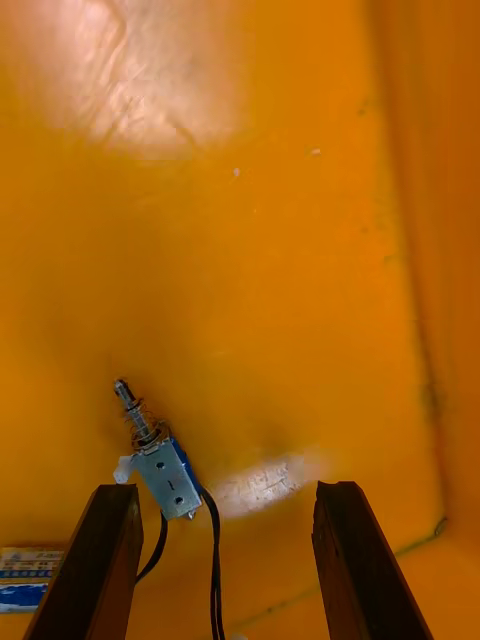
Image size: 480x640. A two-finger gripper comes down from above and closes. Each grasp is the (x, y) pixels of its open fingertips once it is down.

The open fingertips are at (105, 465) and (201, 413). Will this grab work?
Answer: Yes

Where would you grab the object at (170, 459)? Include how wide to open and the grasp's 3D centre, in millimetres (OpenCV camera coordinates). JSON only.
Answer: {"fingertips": [[106, 465], [203, 417]], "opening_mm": 38, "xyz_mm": [-27, 47, 140]}

